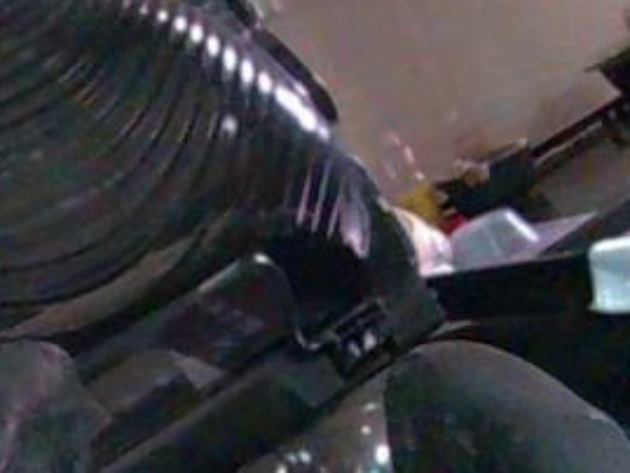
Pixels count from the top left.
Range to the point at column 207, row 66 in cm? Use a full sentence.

In camera coordinates, the point at column 207, row 66 has a depth of 54.6cm.

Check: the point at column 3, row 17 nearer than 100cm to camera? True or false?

true

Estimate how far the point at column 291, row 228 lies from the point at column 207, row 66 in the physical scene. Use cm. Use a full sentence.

The point at column 291, row 228 lies at a distance from the point at column 207, row 66 of about 10.4cm.

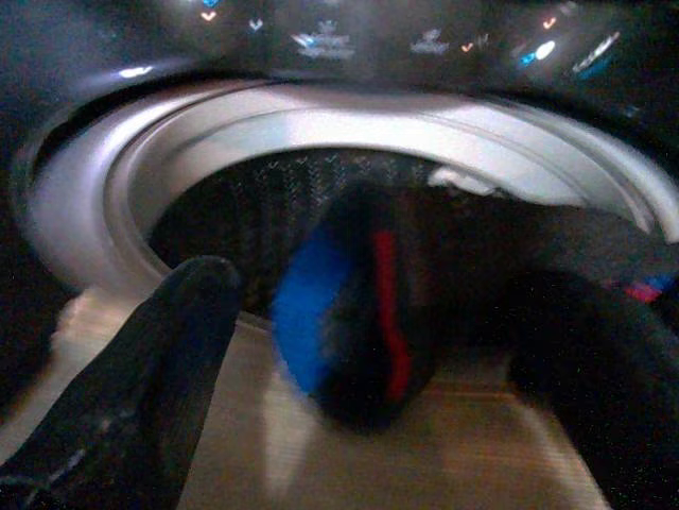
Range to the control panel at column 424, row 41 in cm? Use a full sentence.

In camera coordinates, the control panel at column 424, row 41 has a depth of 33.9cm.

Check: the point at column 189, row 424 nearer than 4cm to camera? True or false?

false

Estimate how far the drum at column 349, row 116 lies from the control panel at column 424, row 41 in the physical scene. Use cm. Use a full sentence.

The drum at column 349, row 116 lies at a distance from the control panel at column 424, row 41 of about 13.8cm.

